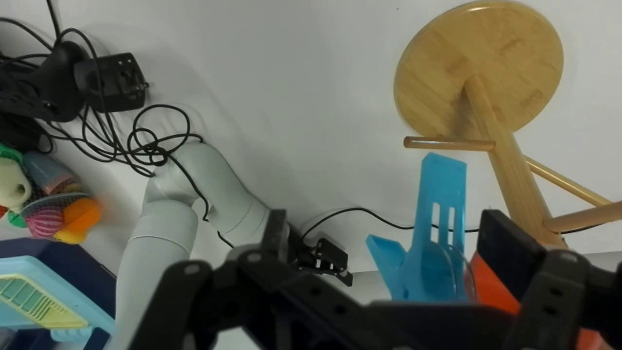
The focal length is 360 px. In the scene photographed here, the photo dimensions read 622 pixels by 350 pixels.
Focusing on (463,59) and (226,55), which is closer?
(463,59)

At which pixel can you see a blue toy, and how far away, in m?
(49, 287), 0.657 m

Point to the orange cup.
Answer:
(491, 279)

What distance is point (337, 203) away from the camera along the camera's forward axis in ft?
1.81

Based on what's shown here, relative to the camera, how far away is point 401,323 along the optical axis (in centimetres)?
8.8

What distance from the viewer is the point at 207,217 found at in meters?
0.54

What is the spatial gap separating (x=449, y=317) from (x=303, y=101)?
379 millimetres

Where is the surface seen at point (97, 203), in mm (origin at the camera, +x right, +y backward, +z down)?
(-380, -632, 49)

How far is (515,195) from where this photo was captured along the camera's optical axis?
254mm

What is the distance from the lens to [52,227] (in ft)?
1.91

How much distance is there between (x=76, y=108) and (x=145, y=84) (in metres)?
0.11

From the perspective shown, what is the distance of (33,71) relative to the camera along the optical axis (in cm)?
42.4

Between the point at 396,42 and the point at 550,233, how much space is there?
245 millimetres

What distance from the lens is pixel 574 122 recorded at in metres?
0.41

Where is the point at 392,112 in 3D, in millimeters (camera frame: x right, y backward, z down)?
(99, -437, -78)

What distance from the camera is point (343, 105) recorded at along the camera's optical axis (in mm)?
440

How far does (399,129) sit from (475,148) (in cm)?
15.5

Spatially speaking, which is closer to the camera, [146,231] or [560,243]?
[560,243]

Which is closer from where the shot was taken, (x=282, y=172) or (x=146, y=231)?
(x=146, y=231)
